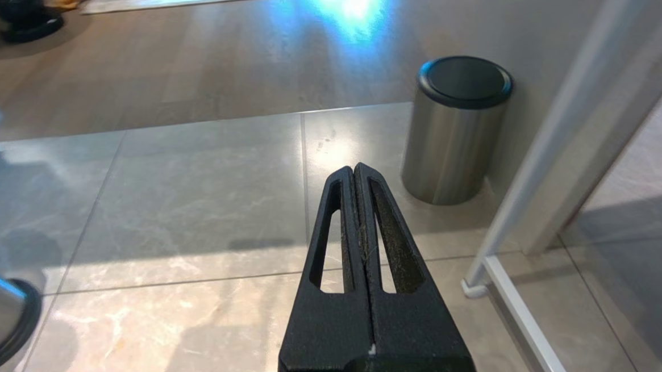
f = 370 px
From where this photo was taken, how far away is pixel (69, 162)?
The depth is 43.1 in.
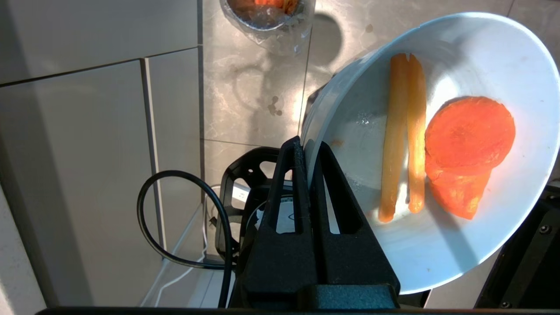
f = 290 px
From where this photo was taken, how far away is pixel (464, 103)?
The depth is 7.4 in.
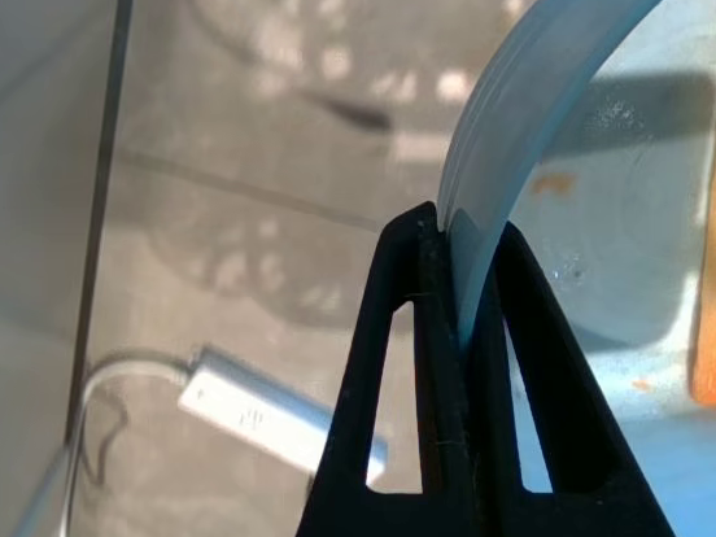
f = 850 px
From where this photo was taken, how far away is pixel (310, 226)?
The depth is 28.3 in.
